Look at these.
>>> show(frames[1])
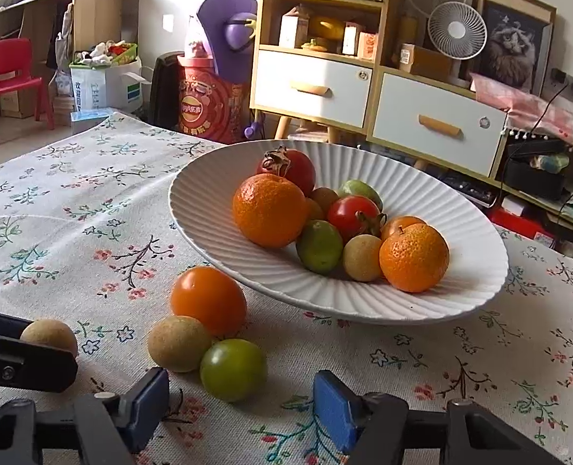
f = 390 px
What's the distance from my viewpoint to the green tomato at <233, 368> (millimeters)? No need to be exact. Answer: 140 millimeters
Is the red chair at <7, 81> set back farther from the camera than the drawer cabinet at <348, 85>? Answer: Yes
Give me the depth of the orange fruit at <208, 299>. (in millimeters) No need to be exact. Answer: 168 millimeters
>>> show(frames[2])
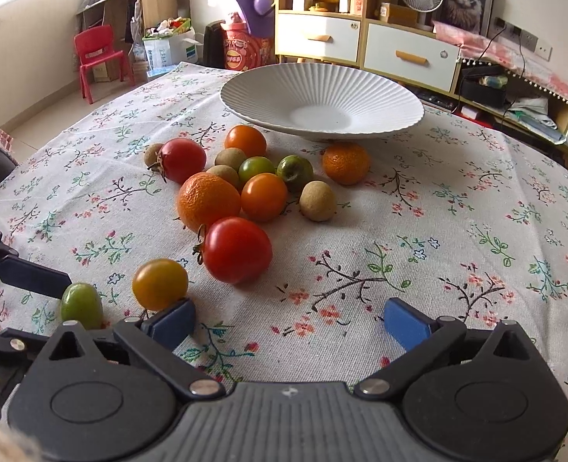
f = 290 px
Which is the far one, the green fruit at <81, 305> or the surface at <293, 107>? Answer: The surface at <293, 107>
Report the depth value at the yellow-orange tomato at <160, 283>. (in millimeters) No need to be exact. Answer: 131 millimeters
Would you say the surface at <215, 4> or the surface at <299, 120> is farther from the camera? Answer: The surface at <215, 4>
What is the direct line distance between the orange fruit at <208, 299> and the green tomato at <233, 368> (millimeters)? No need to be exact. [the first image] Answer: 39 millimeters
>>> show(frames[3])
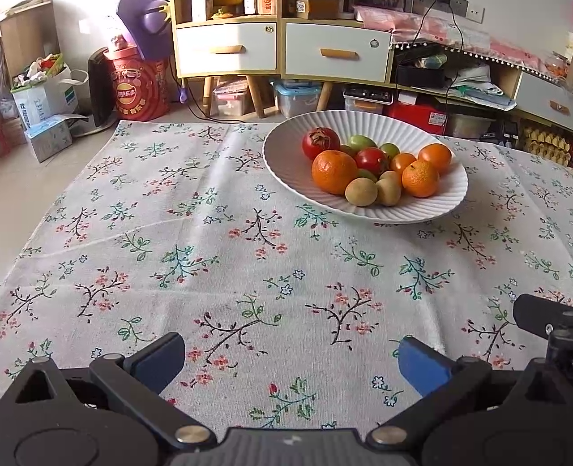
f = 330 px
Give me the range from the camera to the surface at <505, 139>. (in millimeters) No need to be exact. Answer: 1090 millimeters
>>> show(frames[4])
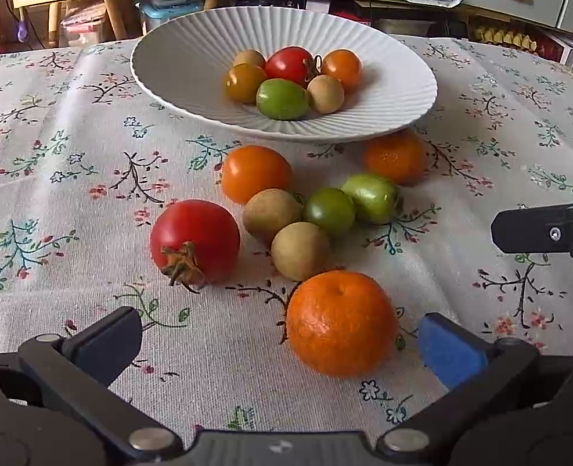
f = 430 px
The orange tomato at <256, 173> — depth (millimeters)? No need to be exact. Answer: 215 millimeters
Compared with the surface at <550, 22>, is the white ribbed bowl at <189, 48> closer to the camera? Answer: Yes
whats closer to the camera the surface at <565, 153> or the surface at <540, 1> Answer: The surface at <565, 153>
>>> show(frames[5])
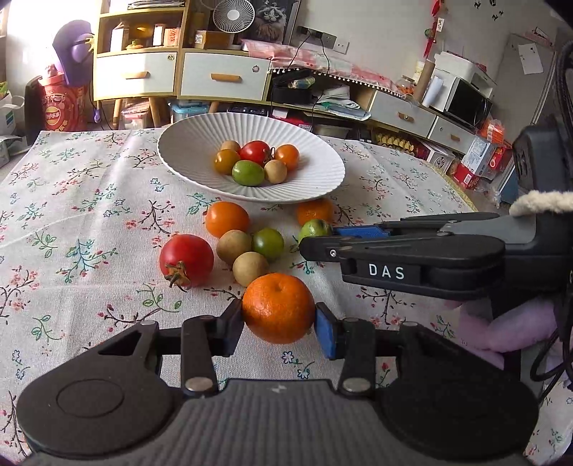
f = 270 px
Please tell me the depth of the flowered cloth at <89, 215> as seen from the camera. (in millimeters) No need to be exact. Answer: 210 millimeters
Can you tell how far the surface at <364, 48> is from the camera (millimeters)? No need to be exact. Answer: 1146 millimeters
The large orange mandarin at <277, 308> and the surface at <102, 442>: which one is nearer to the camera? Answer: The surface at <102, 442>
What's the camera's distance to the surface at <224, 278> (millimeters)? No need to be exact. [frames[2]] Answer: 150 millimeters
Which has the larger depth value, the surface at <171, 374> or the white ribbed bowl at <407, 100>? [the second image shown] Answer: The white ribbed bowl at <407, 100>
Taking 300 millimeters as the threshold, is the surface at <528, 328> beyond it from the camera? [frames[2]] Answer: No
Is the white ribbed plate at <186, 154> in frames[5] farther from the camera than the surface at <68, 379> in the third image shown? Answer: Yes
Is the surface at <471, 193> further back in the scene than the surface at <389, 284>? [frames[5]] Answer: Yes
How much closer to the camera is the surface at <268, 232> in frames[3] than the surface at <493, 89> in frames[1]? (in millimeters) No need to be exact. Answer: 620 millimeters
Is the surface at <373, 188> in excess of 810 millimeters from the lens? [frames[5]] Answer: No
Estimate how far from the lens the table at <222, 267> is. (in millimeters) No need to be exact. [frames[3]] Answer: 265 millimeters
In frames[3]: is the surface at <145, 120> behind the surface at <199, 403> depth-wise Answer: Yes
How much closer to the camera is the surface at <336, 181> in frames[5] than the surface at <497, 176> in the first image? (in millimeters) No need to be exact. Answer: 718 millimeters
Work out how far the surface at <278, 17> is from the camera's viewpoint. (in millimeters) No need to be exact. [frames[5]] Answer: 951 millimeters
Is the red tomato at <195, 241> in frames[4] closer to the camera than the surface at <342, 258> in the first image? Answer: Yes
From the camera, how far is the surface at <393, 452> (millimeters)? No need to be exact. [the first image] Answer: 66 millimeters
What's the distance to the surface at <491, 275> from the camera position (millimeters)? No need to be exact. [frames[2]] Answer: 155 millimeters
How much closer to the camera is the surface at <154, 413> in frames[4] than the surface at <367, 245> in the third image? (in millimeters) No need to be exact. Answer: 137 millimeters
